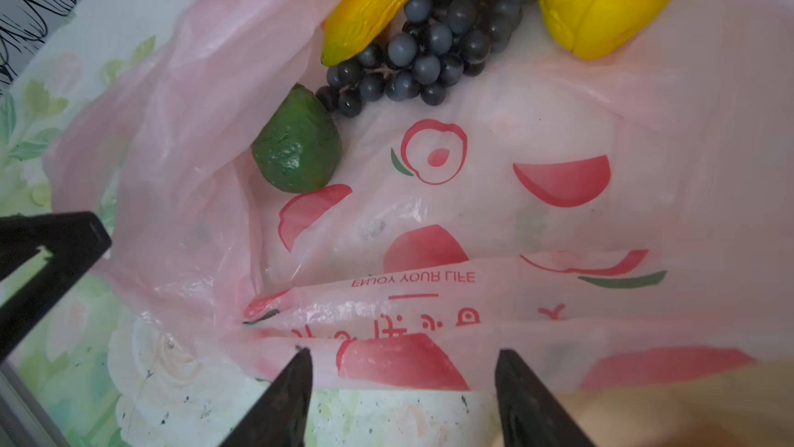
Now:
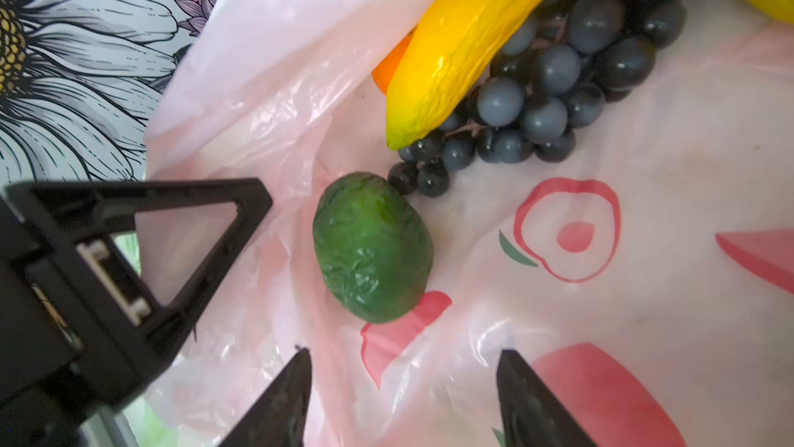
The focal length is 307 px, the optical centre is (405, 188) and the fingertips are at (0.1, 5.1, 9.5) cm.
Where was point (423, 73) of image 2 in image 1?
[354, 2]
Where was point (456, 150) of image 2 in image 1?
[371, 85]
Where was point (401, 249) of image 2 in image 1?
[320, 133]
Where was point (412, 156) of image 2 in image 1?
[338, 80]
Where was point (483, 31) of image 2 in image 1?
out of view
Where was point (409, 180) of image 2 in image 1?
[332, 100]
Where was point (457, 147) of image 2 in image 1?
[372, 83]
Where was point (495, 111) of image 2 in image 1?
[399, 54]
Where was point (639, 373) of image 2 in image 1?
[462, 243]
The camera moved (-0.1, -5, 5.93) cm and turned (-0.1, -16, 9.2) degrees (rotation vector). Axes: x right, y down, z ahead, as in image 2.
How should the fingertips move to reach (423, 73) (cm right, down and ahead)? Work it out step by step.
Match in image 1: (354, 2)
Lens distortion: small, but non-square pixels can throw off triangulation
Depth by eye ≈ 11.4 cm
Right of the camera ≈ 0.7 cm
Down from the camera ≈ -4.0 cm
From the fingertips = (right, down, depth) − fingertips = (0.7, -4.0, 11.4) − (0.1, 5.1, 9.5) = (0.6, -9.1, 1.9) cm
Is that point where the fingertips would close? no
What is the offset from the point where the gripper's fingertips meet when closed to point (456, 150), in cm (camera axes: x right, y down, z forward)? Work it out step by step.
Match in image 1: (371, 85)
Lens distortion: small, but non-square pixels can throw off triangulation
Depth by eye ≈ 15.9 cm
Right of the camera ≈ 2.7 cm
Down from the camera ≈ -1.8 cm
From the fingertips = (right, down, depth) − fingertips = (2.7, -1.8, 15.9) − (0.1, 5.1, 9.5) = (2.6, -6.9, 6.4) cm
Is that point where the fingertips would close? no
